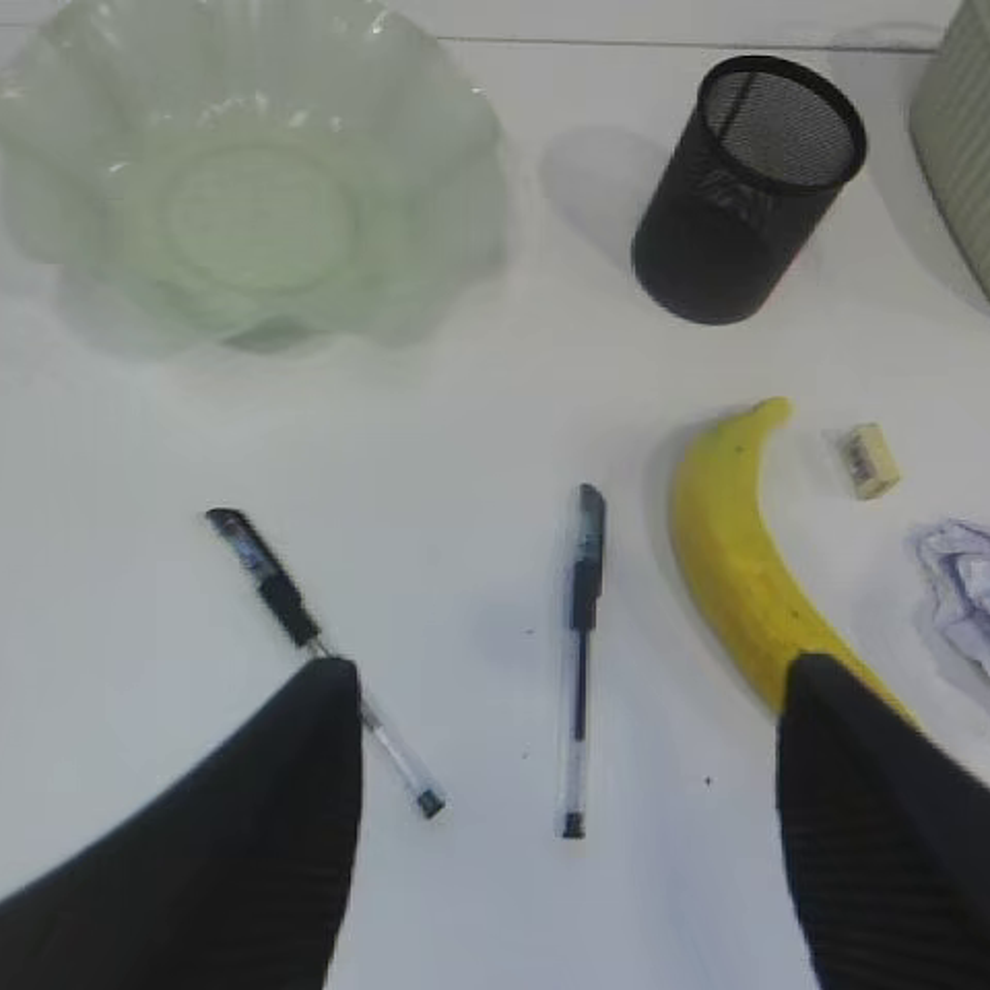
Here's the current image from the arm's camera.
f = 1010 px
Which border of the frame, right or left, lies furthest from the banana?
Left.
Would a gripper entering from the left border of the photo reach the banana sooner than one entering from the right border?
No.
